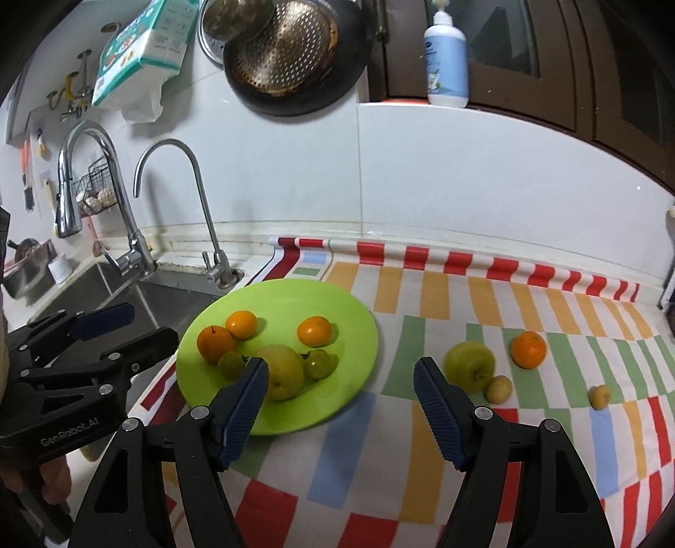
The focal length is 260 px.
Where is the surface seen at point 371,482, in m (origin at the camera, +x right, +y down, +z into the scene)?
(0.022, 0.143, 0.154)

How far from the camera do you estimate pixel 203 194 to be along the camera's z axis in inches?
12.97

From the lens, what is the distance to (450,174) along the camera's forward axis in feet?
1.026

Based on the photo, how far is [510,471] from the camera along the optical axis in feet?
0.453

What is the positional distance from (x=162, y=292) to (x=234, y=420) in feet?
1.560

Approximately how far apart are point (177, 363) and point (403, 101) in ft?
1.433

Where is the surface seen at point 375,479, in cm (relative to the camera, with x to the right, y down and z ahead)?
(2.6, 14.2, 15.7)

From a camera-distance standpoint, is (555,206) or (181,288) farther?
(181,288)

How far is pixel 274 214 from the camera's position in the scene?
0.431m

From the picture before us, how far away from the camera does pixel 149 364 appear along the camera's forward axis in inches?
4.22

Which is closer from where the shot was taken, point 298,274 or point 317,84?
point 317,84

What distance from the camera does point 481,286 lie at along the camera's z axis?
343mm

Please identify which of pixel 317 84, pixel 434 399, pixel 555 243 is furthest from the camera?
pixel 555 243

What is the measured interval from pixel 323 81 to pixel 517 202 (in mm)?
315

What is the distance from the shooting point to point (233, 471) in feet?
0.520

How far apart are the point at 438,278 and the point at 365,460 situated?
277 mm

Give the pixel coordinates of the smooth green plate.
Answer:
(359,332)

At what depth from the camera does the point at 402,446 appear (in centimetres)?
17.7
